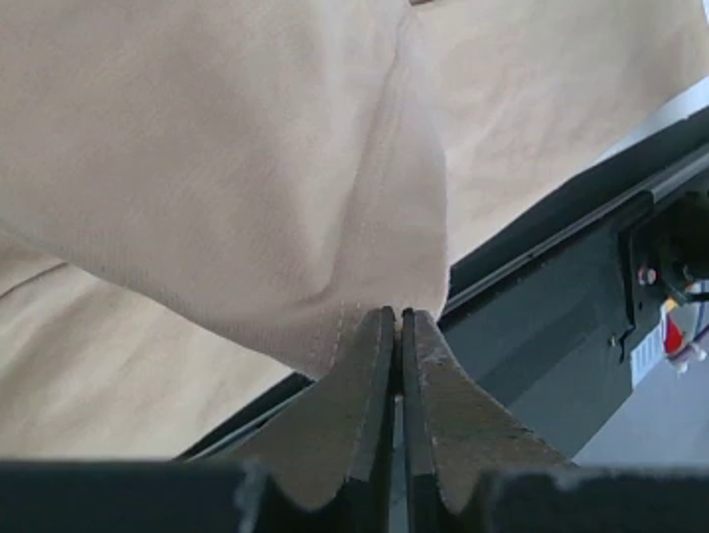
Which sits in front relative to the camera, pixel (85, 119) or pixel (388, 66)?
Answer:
pixel (85, 119)
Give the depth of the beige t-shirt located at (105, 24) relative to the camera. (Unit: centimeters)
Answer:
about 21.4 cm
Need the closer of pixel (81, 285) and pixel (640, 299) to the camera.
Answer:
pixel (81, 285)
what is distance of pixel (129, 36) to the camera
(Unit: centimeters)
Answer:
about 21.9 cm
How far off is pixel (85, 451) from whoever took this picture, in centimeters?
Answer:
about 23.4 cm
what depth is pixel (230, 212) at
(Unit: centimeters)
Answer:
about 22.5 cm
